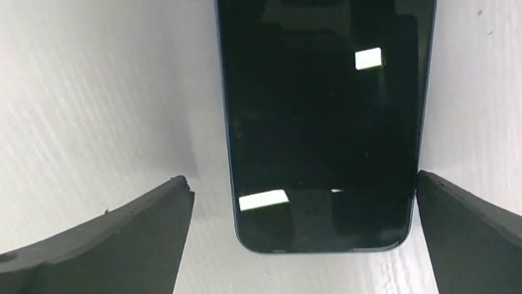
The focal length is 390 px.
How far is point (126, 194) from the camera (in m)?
0.16
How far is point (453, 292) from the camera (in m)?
0.11
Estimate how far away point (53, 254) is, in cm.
7.6
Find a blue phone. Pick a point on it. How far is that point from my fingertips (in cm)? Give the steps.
Where the fingertips would meet: pixel (303, 180), depth ≈ 14.9 cm
Blue phone: pixel (326, 60), depth ≈ 13.4 cm
Forward = object depth − fingertip depth = 13.4 − 14.9 = -1.5 cm
Right of the fingertips ≈ 0.8 cm
Down from the fingertips ≈ -4.3 cm
Straight-line distance = √(forward² + right² + down²) = √((-1.5)² + 0.8² + (-4.3)²) = 4.6 cm
